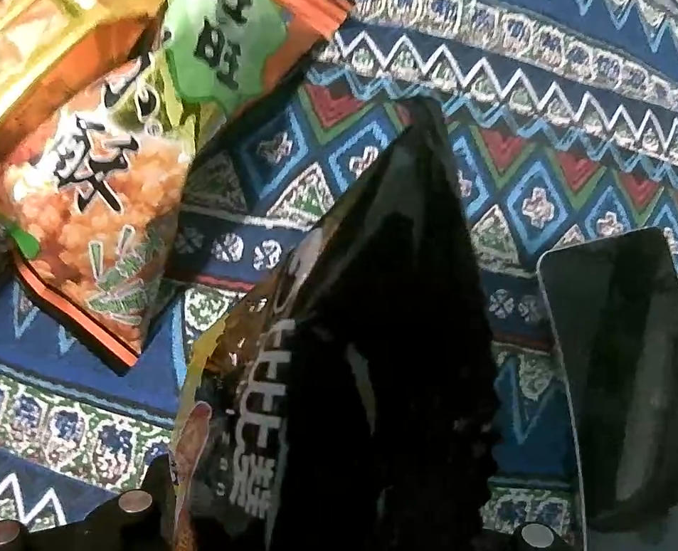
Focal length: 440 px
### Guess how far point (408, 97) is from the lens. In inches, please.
around 6.4 inches

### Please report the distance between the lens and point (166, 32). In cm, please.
around 10.1 centimeters

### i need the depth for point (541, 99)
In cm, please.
around 17.1 centimeters

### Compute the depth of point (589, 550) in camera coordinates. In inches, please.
around 4.9 inches

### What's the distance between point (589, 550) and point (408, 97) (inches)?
around 7.5 inches

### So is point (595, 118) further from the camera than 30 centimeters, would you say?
no

